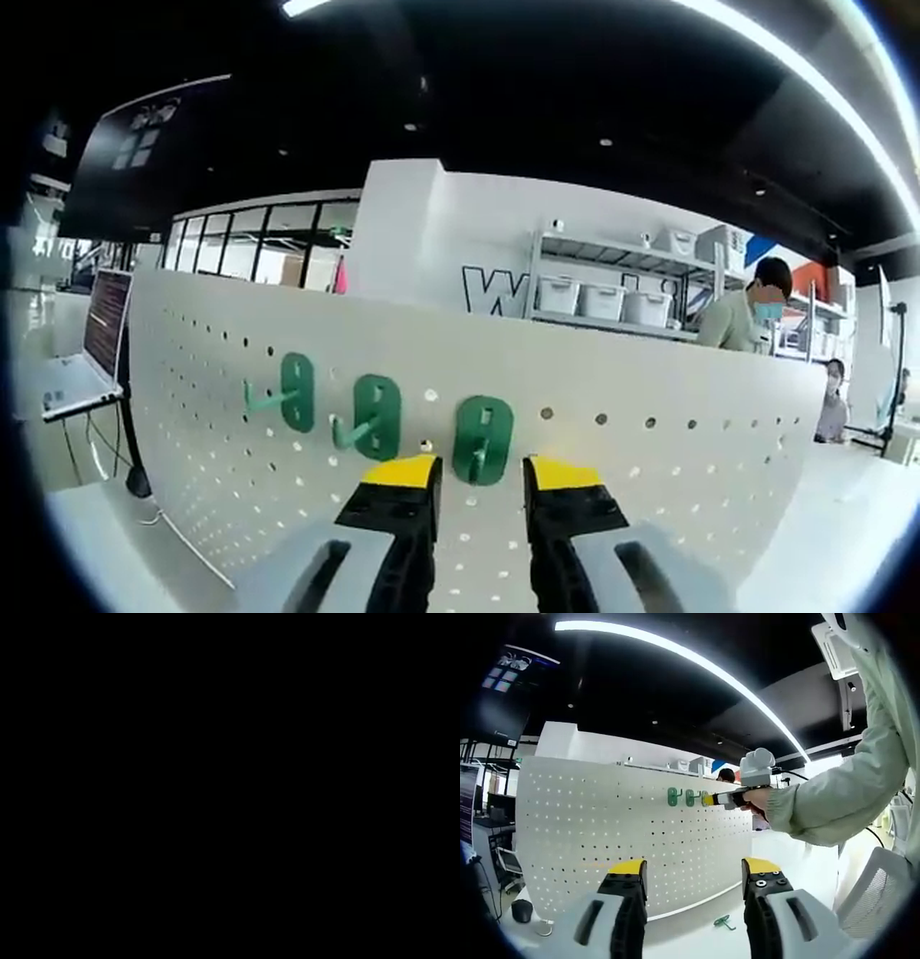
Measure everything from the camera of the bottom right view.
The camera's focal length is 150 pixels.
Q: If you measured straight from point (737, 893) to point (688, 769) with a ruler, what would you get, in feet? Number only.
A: 9
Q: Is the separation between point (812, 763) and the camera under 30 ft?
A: yes
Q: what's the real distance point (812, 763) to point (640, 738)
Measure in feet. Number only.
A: 19
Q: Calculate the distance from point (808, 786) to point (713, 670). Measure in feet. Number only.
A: 6
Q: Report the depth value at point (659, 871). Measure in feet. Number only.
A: 1
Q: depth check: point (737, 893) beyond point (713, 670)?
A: no
